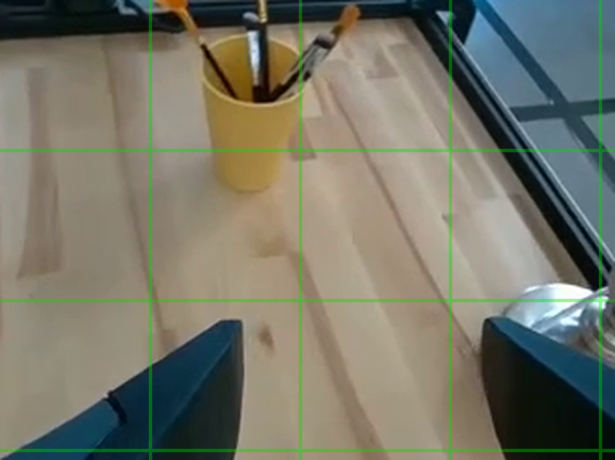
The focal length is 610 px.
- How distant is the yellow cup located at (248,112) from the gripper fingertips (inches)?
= 13.6
